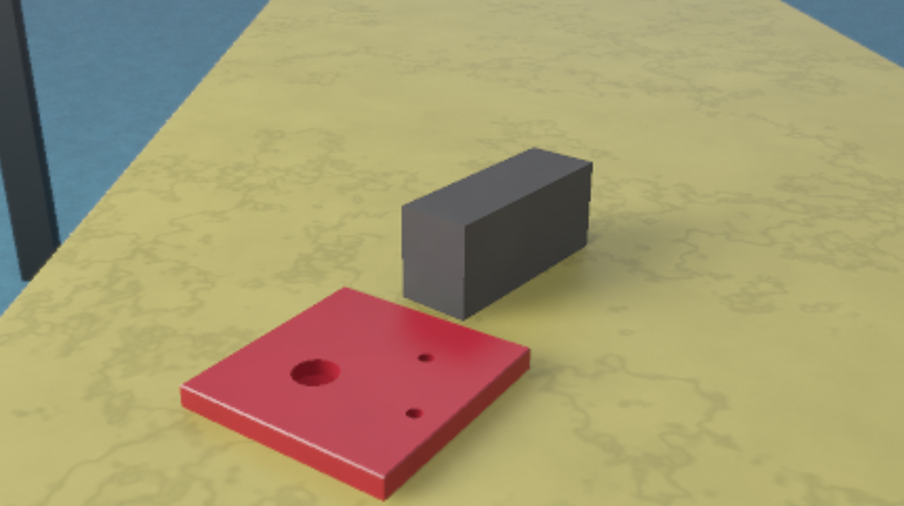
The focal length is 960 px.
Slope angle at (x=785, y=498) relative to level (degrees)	0
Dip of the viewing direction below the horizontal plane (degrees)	25
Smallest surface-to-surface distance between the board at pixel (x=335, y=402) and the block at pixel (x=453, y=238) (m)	0.016
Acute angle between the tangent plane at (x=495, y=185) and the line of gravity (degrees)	90
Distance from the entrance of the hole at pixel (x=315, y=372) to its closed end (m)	0.006
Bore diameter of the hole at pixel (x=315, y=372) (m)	0.017
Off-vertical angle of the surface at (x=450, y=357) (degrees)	90
